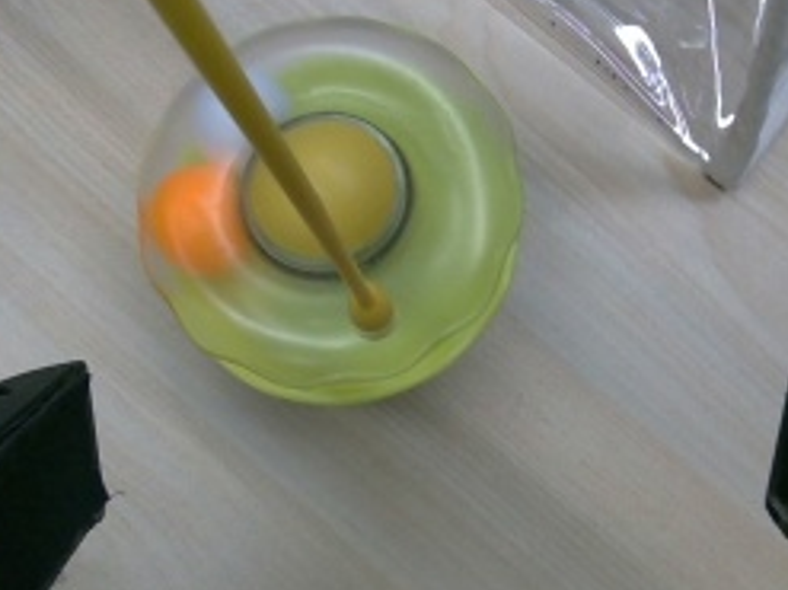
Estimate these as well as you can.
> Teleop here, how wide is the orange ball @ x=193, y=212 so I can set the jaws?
Approx. 0.8 in
